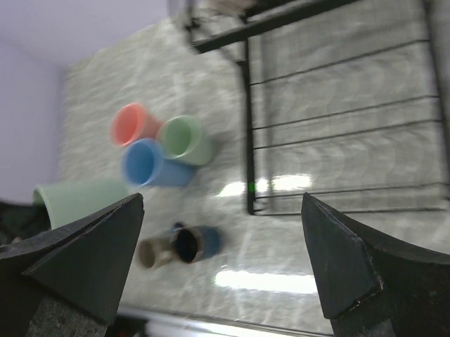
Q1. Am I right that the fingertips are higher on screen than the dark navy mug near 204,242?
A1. Yes

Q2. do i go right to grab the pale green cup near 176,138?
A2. No

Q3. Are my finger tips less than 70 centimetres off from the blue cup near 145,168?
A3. Yes

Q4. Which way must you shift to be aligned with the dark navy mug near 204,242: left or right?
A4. Left

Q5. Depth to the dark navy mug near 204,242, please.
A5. 47.5 centimetres

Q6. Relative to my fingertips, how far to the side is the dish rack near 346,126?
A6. 19.7 centimetres right

